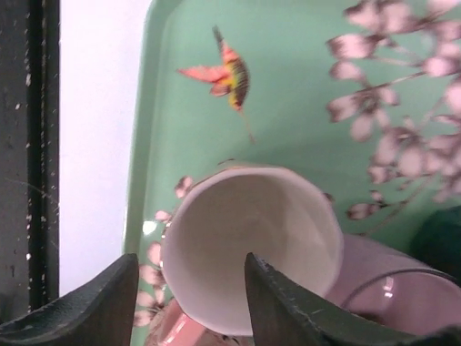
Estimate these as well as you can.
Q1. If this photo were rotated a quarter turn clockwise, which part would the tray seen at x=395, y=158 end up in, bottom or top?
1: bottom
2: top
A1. 1

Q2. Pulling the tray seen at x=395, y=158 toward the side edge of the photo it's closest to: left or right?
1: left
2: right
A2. 2

